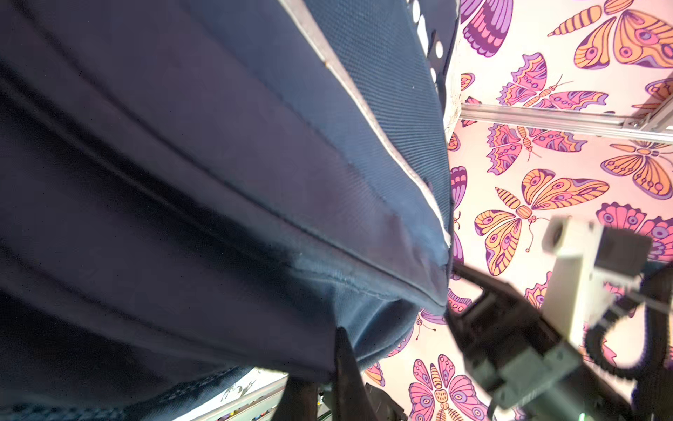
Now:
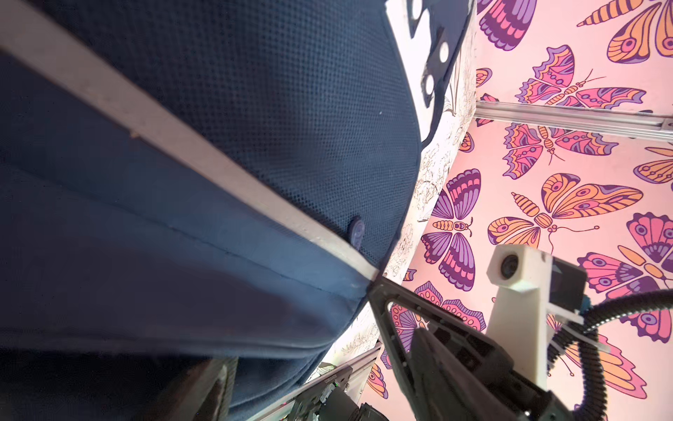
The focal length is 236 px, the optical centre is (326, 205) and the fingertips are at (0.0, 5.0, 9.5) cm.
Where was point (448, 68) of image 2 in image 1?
[445, 63]
